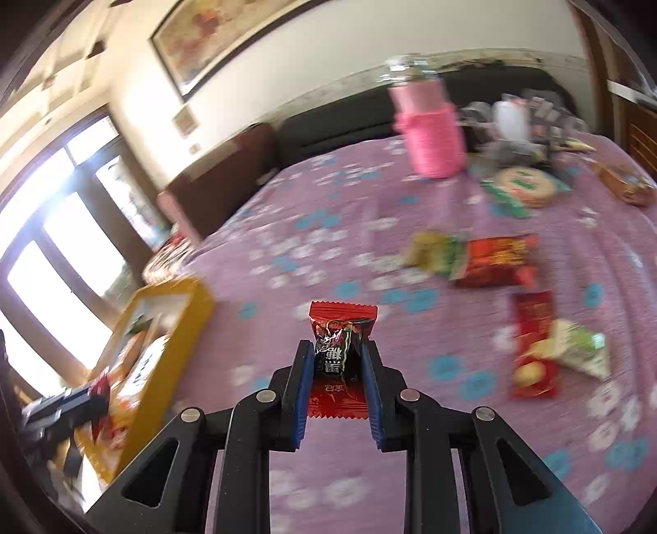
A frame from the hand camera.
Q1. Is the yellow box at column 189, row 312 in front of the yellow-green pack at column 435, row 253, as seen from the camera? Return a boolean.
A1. false

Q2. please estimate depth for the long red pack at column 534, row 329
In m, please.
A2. 0.127 m

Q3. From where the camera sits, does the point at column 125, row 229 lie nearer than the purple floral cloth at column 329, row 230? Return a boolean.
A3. false

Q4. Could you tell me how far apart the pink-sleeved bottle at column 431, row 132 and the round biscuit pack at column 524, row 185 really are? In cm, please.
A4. 13.6 cm

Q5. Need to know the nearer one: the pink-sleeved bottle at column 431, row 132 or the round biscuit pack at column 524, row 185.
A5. the round biscuit pack

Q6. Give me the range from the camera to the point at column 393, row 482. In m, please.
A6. 0.111 m

